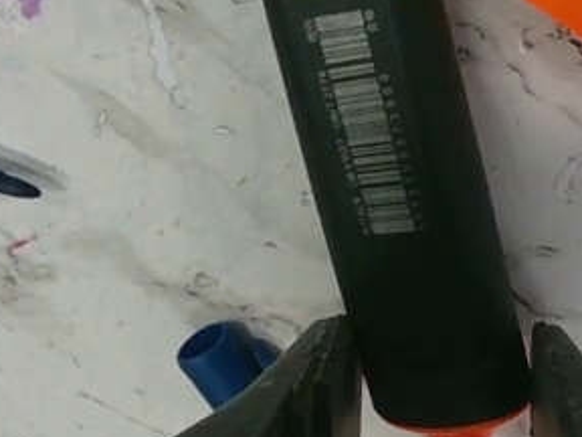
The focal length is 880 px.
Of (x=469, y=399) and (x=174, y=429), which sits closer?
(x=469, y=399)

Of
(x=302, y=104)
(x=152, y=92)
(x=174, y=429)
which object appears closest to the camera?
(x=302, y=104)

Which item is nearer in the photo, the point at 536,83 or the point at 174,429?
the point at 536,83

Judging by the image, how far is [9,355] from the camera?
0.182 meters

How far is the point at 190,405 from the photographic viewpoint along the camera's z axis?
7.05 inches

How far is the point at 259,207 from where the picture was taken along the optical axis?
0.150 meters

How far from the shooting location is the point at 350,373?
0.417 feet

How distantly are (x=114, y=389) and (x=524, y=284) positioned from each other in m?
0.084

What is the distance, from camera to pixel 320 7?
11.5 cm

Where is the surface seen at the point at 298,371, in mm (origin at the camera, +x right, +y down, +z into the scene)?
(1, 20, 118)

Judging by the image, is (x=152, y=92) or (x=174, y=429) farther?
(x=174, y=429)

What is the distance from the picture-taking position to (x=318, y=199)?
13.0cm

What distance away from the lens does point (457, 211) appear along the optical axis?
0.124 meters

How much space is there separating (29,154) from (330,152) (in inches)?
2.24

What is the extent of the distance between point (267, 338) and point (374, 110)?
2.39 inches

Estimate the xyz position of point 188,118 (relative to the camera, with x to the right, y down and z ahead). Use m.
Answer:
(-0.015, -0.016, 0.144)

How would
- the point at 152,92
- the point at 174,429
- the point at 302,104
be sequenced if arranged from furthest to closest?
the point at 174,429, the point at 152,92, the point at 302,104

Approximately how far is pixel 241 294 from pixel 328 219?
0.117 feet

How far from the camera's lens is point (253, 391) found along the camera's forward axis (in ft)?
0.367

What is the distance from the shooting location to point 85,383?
18.2cm

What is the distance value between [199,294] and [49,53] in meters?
0.048

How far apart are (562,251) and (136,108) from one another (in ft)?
0.236

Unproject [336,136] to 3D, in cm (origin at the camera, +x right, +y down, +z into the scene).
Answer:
(0.7, -1.1, 12.2)
